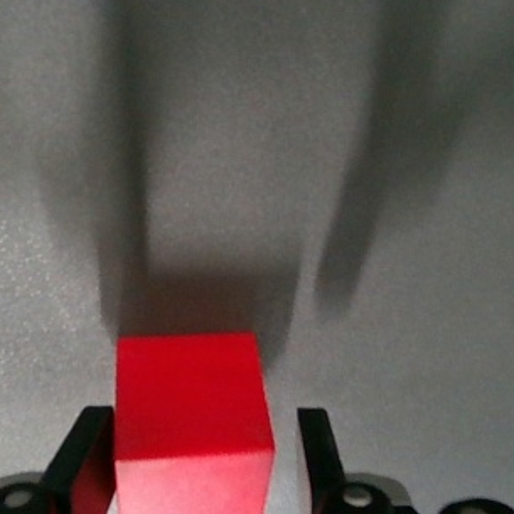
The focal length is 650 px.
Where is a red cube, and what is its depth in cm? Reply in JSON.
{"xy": [192, 439], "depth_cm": 14.2}
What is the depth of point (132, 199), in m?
0.14
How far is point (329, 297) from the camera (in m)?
0.16
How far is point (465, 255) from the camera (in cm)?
16.0
